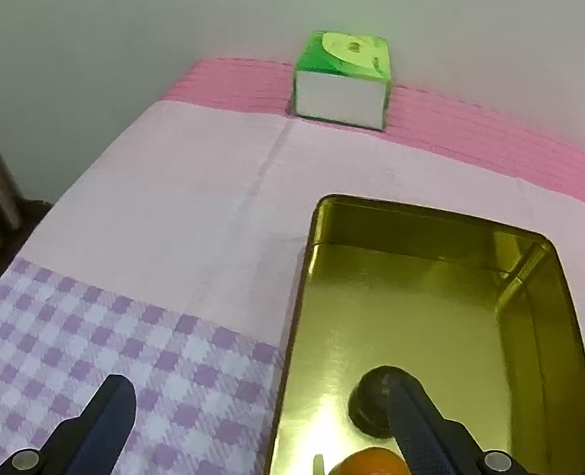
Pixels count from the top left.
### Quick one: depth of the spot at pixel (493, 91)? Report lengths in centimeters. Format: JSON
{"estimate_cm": 43.5}

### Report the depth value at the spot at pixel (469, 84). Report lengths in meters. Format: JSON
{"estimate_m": 0.441}

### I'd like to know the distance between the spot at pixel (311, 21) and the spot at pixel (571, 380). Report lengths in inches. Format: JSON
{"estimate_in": 18.3}

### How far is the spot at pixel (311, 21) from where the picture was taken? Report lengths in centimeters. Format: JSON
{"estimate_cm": 44.2}

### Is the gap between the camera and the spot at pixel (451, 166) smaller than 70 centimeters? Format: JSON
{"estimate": true}

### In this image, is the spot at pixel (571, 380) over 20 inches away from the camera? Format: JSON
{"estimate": false}

